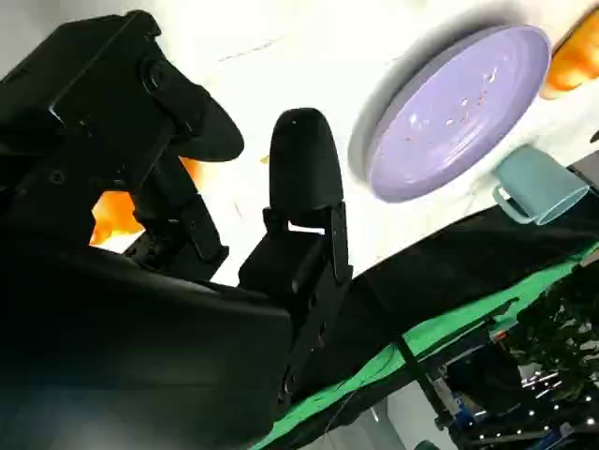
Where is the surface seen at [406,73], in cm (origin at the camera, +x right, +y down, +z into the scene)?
(8.4, -12.3, 28.8)

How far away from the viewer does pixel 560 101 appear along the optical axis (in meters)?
0.45

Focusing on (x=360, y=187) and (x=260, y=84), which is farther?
(x=360, y=187)

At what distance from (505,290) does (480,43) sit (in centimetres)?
72.7

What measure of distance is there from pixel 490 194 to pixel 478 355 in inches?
104.62

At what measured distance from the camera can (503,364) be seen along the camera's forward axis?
2616mm

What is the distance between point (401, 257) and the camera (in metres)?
0.91

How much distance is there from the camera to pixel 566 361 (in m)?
3.10

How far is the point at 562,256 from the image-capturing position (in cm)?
87.8

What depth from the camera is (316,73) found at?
0.816 ft

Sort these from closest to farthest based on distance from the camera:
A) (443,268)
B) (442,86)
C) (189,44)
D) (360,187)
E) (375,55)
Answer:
(189,44)
(375,55)
(442,86)
(360,187)
(443,268)

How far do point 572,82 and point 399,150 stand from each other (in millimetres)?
188

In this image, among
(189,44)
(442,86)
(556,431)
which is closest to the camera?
(189,44)

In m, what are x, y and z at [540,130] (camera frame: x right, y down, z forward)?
(0.329, -0.134, 0.496)

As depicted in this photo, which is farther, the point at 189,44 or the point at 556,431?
the point at 556,431

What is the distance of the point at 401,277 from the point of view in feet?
2.89

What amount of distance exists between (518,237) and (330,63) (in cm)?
85.3

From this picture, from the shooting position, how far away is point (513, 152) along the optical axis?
50.8cm

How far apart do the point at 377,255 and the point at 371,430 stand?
1.22m

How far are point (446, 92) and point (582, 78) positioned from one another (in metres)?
0.15

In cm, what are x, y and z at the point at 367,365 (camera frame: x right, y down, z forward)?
(14.3, 28.9, 77.3)

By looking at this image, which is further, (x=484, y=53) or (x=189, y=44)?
(x=484, y=53)

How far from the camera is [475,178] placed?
0.52 metres
